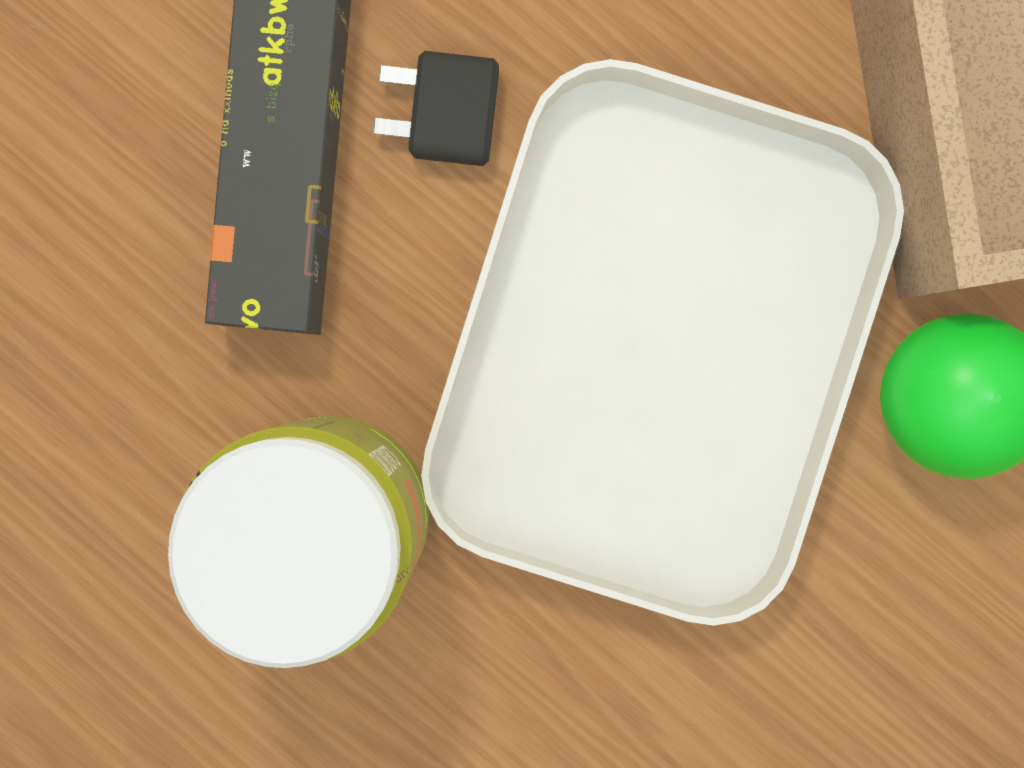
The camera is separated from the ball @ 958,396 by 488 millimeters.
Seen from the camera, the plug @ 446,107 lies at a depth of 531 millimeters.
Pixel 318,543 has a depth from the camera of 431 millimeters.
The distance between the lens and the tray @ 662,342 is 549 millimeters.
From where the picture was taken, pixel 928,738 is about 554 millimeters away.
